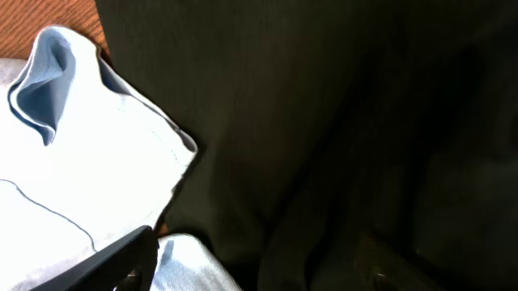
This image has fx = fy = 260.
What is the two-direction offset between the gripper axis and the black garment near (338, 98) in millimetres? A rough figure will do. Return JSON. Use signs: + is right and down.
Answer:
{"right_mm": 35, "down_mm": -42}
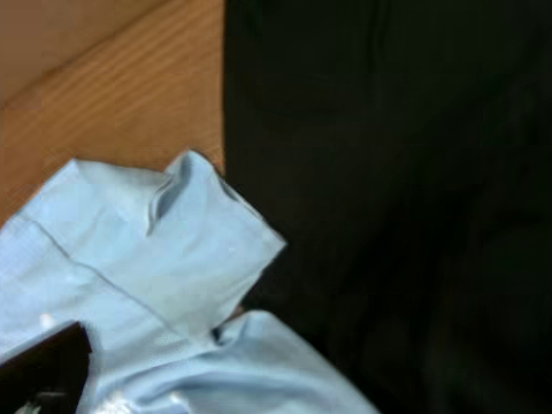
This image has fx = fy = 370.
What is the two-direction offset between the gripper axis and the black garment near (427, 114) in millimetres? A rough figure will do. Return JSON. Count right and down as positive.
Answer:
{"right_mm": 111, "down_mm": -24}
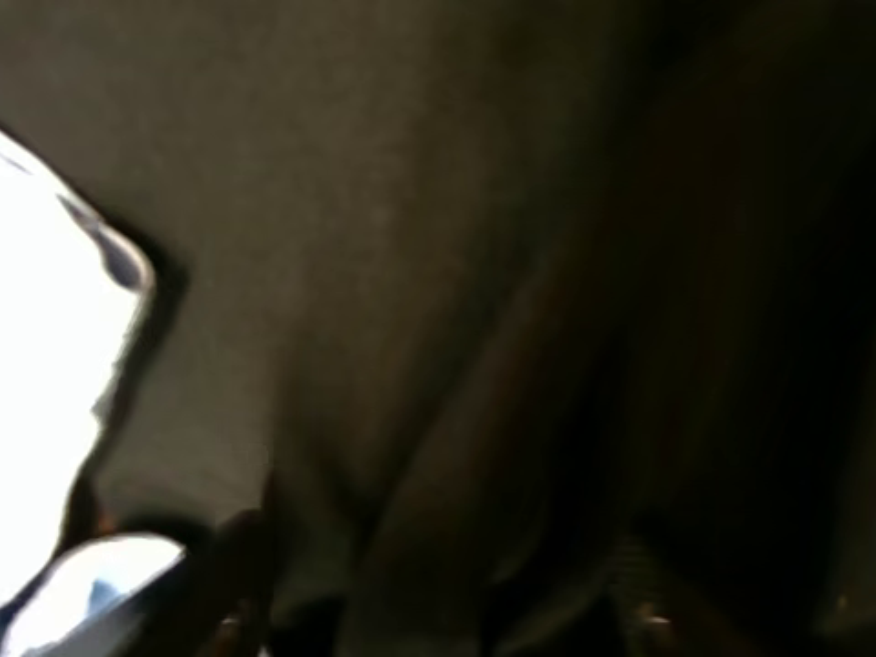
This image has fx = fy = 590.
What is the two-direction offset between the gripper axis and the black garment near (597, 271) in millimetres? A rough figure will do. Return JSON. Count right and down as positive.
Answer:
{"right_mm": 22, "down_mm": -44}
